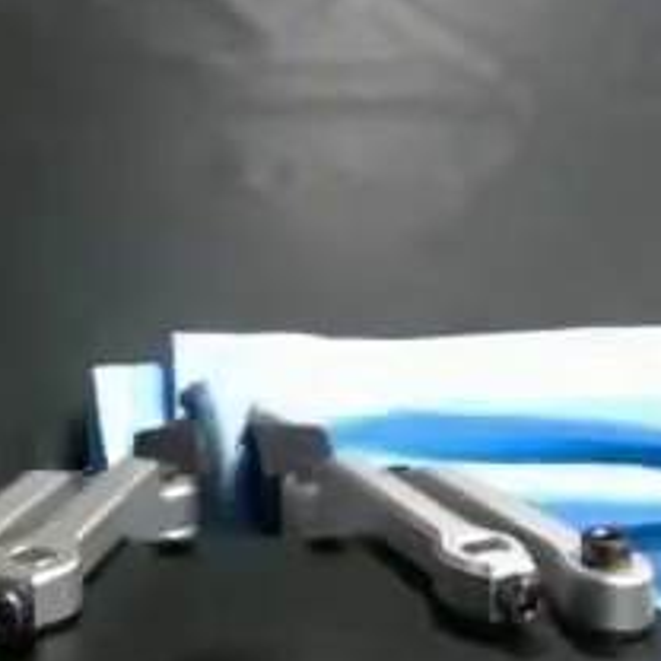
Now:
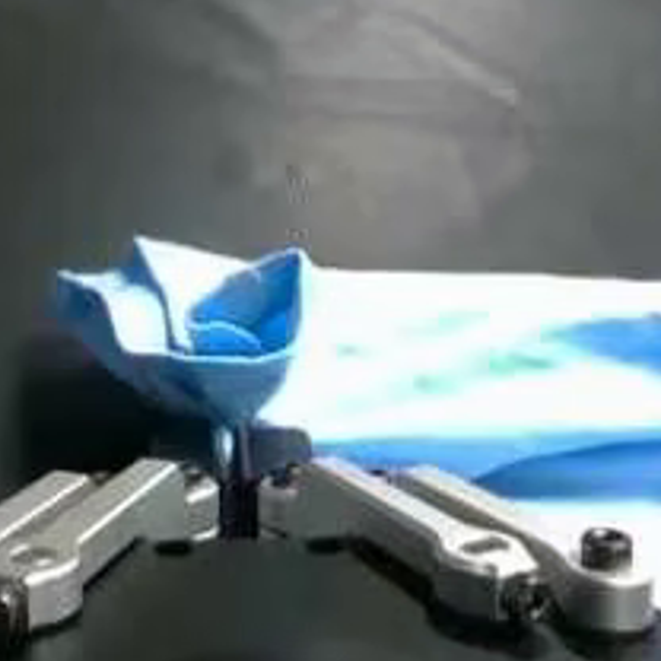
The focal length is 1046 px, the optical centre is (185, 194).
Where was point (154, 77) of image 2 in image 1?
[142, 74]
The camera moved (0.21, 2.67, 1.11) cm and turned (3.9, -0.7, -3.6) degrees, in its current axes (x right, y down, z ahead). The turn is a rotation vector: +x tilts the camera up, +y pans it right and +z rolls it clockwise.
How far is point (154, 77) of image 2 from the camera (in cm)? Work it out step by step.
In image 1: (142, 74)
Lens distortion: small
Corrected for the turn = (142, 74) rotated by (-3.9, 0.7, 3.6) degrees = (160, 144)
Shift in y = 144 - 77 = 67 px
Pixels from centre = 144 - 194 = -50 px
Depth = (focal length × move down - pixels from centre × move ahead) / shift = (1046 × 2.67 - (-50) × 1.11) / 67 = (2792.82 - (-55.5)) / 67 = 2848.32 / 67 = 42.5 cm
